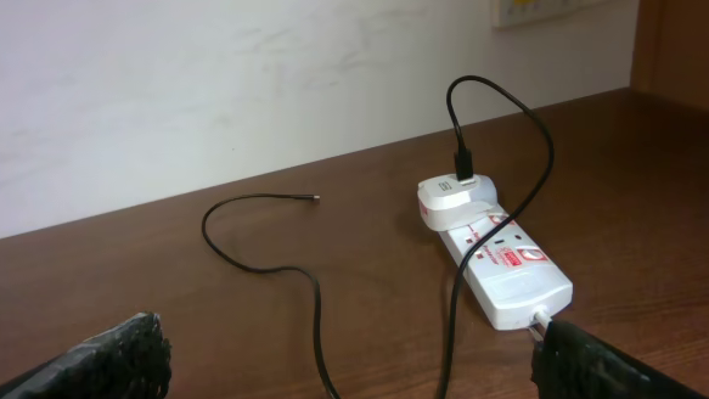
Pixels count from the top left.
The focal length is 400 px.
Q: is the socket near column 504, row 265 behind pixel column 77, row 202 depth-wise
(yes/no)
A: No
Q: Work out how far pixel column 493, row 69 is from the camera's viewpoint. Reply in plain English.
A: The estimated depth of pixel column 493, row 69 from the camera is 60.3cm.
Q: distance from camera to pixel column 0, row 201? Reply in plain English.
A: Pixel column 0, row 201 is at a depth of 58.1cm.
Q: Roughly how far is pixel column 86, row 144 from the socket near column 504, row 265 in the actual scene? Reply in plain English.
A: As the crow flies, pixel column 86, row 144 to the socket near column 504, row 265 is 57.5cm.
